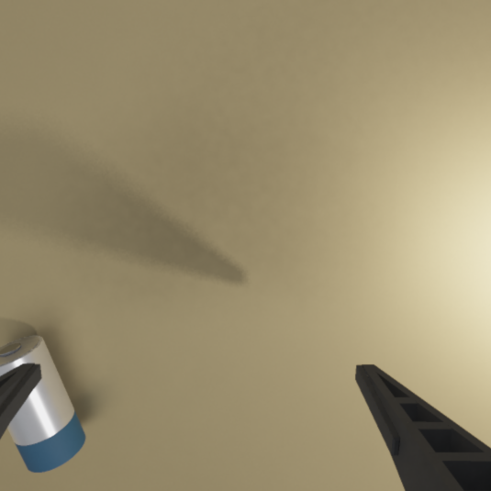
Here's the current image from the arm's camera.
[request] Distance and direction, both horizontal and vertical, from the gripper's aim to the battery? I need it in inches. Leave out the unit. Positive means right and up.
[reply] -2.5, -1.4
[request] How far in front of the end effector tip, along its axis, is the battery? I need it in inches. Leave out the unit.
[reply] 1.1
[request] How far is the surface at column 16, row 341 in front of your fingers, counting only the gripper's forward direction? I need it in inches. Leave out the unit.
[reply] 1.9
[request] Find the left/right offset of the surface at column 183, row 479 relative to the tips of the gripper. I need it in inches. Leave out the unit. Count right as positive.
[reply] -0.5
